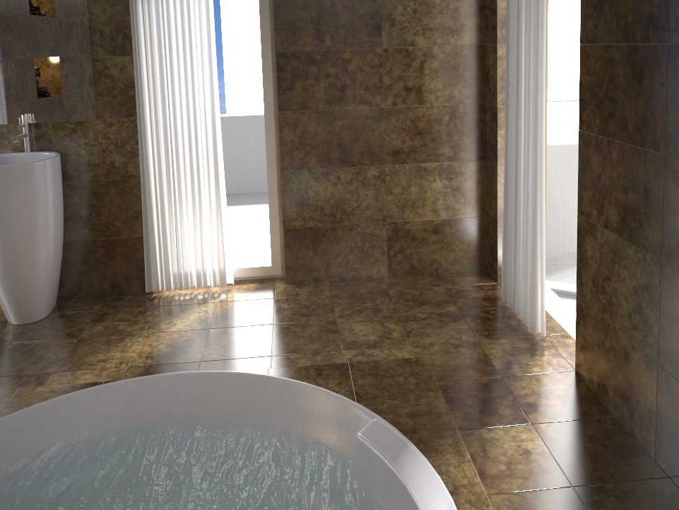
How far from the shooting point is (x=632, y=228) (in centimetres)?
221

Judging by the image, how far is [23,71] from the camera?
10.9 feet

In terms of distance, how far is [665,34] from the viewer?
1830 mm

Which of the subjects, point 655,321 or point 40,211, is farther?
point 40,211

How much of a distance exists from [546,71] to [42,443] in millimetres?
2932

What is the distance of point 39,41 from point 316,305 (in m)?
2.16

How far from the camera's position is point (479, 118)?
3.66 meters

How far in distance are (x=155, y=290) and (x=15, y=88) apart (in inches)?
55.9

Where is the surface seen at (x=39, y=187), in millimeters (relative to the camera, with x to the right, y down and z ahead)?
(-1578, -350, 3219)

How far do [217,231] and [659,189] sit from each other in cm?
245

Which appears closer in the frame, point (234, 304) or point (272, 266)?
point (234, 304)

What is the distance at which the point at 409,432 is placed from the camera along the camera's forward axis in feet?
7.52

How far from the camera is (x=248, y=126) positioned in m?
6.08

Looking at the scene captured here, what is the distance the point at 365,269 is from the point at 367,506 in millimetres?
1974

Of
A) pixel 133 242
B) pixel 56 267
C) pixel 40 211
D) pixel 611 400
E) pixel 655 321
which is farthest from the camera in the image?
pixel 133 242

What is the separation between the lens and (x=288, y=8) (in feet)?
11.0

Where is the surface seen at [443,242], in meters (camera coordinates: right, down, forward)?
(0.65, -0.08, 3.90)

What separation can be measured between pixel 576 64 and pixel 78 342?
3014 millimetres

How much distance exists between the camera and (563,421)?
8.31 feet

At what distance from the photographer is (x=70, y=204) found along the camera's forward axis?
143 inches

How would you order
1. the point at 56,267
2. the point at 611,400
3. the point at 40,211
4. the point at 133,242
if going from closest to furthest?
the point at 611,400, the point at 40,211, the point at 56,267, the point at 133,242

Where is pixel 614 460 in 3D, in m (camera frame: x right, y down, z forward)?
(0.95, 0.69, 2.32)
